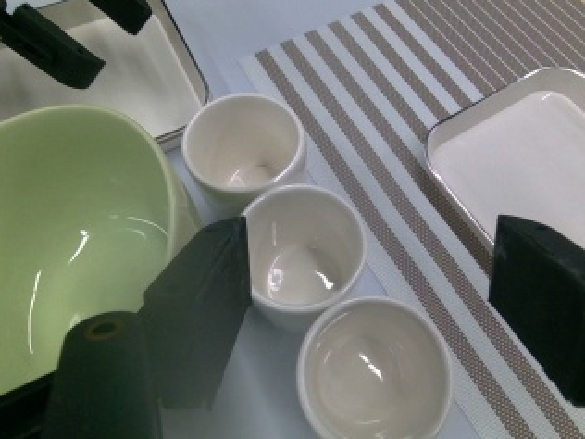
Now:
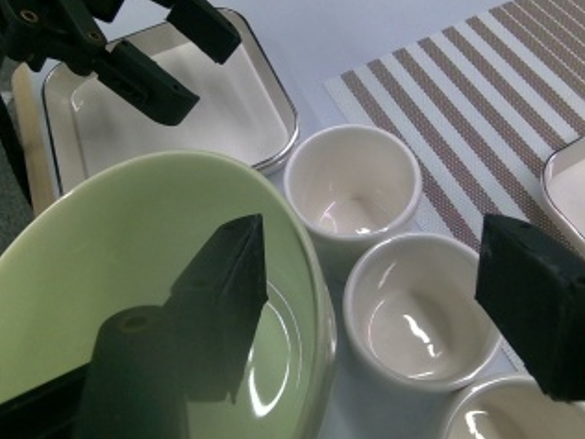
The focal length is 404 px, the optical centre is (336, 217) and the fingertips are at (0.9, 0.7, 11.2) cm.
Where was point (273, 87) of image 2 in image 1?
[186, 61]
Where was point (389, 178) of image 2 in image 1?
[283, 141]
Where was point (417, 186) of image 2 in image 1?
[299, 144]
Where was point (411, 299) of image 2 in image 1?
[306, 251]
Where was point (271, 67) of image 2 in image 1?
[184, 42]
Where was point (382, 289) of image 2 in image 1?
[277, 244]
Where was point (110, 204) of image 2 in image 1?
[6, 156]
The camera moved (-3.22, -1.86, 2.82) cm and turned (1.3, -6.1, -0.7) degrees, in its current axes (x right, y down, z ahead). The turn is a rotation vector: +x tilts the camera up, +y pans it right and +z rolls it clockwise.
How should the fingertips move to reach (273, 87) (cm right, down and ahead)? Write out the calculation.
In image 1: (186, 61)
Lens distortion: small
Without the rotation = (186, 61) rotated by (-1.3, 6.1, 0.7) degrees = (236, 75)
Disparity in x = 236 − 273 = -37 px
Pixels from centre = 236 − 336 = -100 px
Depth = (focal length × move right − pixels from centre × move ahead) / disparity = (404 × (-3.22) − (-100) × 2.82) / (-37) = (-1300.88 − (-282)) / (-37) = -1018.88 / (-37) = 27.5 cm
Right of the camera = (x − centre x) × depth / focal length = (273 − 336) × 27.5 / 404 = -4.3 cm
Down from the camera = (y − centre y) × depth / focal length = (87 − 217) × 27.5 / 404 = -8.8 cm
Offset = (right, down, depth) − fingertips = (-4.3, -8.8, 27.5) − (0.9, 0.7, 11.2) = (-5.2, -9.5, 16.3) cm
Between the fingers? no
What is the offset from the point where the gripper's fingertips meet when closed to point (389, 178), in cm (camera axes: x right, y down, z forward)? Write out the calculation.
In image 1: (283, 141)
Lens distortion: small
Without the rotation = (283, 141) rotated by (-1.3, 6.1, 0.7) degrees = (327, 151)
Disparity in x = 327 − 389 = -62 px
Pixels from centre = 327 − 336 = -9 px
Depth = (focal length × move right − pixels from centre × move ahead) / disparity = (404 × (-3.22) − (-9) × 2.82) / (-62) = (-1300.88 − (-25.38)) / (-62) = -1275.5 / (-62) = 20.6 cm
Right of the camera = (x − centre x) × depth / focal length = (389 − 336) × 20.6 / 404 = 2.7 cm
Down from the camera = (y − centre y) × depth / focal length = (178 − 217) × 20.6 / 404 = -2.0 cm
Offset = (right, down, depth) − fingertips = (2.7, -2.0, 20.6) − (0.9, 0.7, 11.2) = (1.8, -2.7, 9.4) cm
Between the fingers? no
